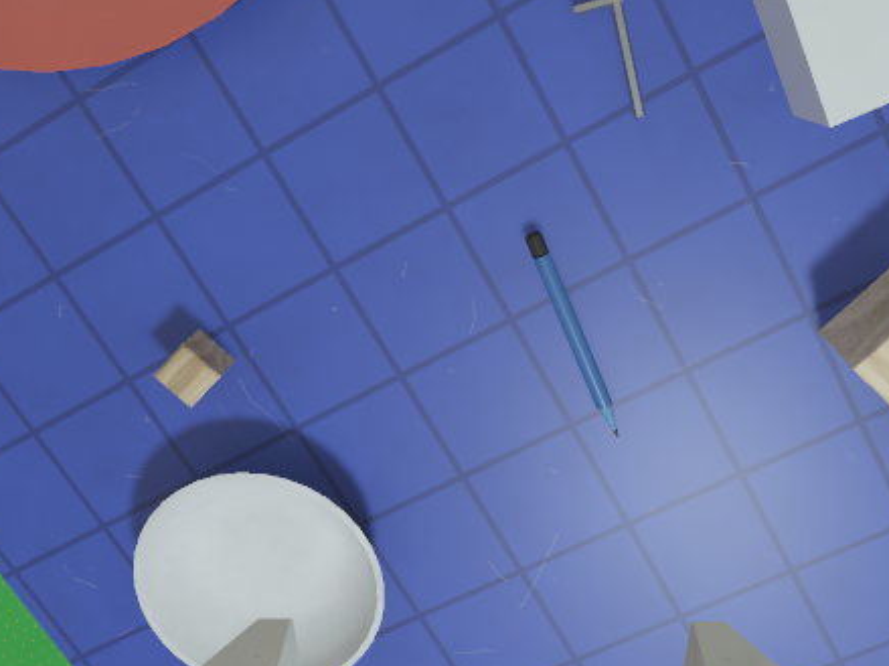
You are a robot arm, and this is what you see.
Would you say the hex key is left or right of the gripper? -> Right
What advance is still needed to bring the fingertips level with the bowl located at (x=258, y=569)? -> 0.198 metres
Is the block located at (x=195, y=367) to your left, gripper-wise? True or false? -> True
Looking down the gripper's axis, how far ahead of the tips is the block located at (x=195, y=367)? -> 0.207 metres
